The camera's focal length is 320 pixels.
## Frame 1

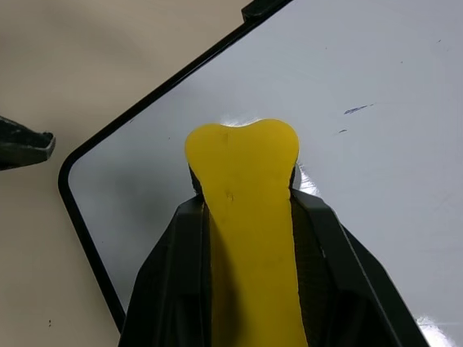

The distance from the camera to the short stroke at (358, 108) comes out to 0.118 meters.
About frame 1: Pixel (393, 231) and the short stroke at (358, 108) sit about 0.044 meters from each other.
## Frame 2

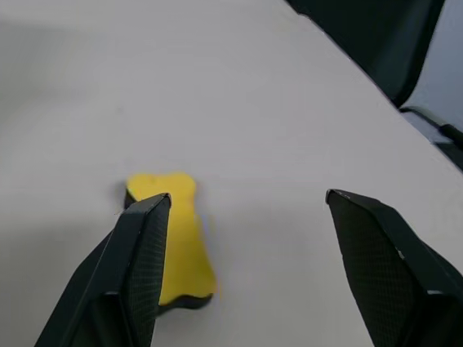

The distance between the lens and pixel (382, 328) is 0.074 meters.
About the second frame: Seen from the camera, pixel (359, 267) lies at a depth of 0.085 meters.
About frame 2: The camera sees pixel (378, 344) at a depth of 0.076 meters.
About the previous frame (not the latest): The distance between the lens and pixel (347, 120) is 0.118 meters.
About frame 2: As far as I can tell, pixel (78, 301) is 0.058 meters from the camera.
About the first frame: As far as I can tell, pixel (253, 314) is 0.085 meters from the camera.
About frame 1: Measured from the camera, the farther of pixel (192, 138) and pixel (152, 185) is pixel (152, 185).
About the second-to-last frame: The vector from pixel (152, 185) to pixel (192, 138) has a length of 0.034 meters.
